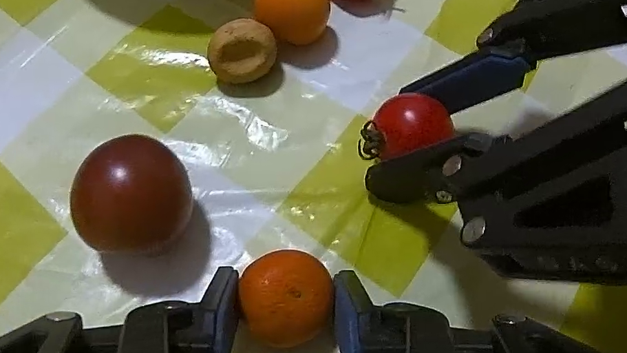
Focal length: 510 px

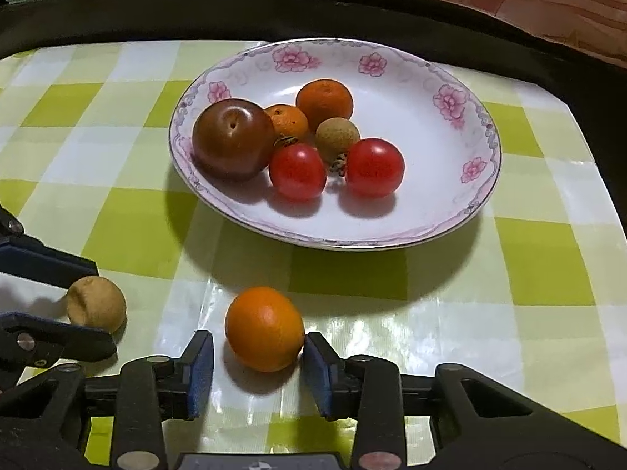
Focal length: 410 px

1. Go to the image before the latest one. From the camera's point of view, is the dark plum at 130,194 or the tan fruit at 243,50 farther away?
tan fruit
